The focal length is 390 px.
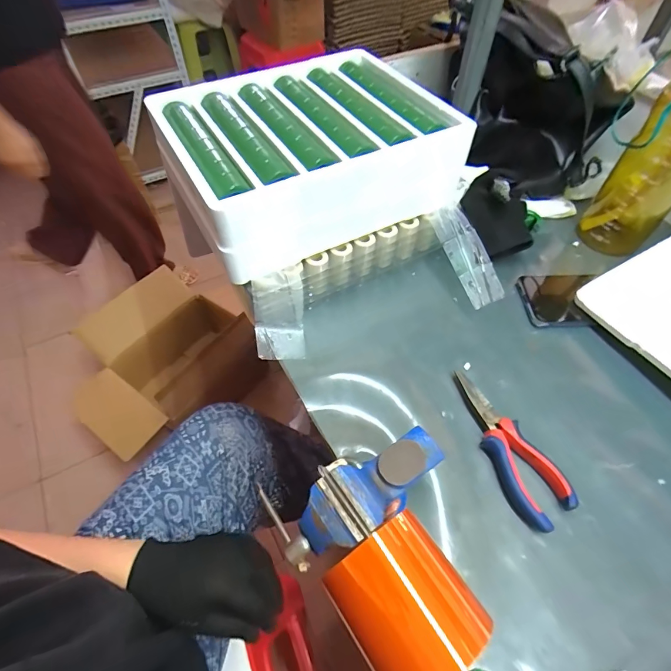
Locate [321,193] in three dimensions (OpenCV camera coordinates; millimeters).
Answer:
(-15, -145, 396)

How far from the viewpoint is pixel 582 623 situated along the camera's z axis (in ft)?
1.012

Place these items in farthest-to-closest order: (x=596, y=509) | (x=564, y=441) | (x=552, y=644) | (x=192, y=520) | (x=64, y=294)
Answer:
(x=64, y=294)
(x=192, y=520)
(x=564, y=441)
(x=596, y=509)
(x=552, y=644)

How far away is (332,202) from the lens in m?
0.407

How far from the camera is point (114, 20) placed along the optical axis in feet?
4.266

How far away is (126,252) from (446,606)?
1.465 meters

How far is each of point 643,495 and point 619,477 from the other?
0.072ft

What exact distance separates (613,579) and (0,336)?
5.786ft

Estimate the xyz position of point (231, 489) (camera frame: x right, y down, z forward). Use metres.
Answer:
(-0.136, 0.200, 0.509)

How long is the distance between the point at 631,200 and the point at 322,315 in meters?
0.423

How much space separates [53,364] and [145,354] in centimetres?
30.0

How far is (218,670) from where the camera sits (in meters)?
0.444

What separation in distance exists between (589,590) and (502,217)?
0.412 m

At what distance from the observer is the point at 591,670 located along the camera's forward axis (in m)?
0.291

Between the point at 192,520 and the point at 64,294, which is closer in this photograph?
the point at 192,520

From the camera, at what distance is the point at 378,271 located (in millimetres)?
507

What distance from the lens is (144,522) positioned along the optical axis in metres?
0.455

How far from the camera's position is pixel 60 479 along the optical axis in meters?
1.049

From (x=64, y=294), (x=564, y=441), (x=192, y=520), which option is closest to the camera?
(x=564, y=441)

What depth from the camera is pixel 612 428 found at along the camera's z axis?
395 millimetres

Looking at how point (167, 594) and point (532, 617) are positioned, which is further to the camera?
point (167, 594)

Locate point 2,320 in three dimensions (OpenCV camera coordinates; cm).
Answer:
(-119.6, -5.4, 139.9)
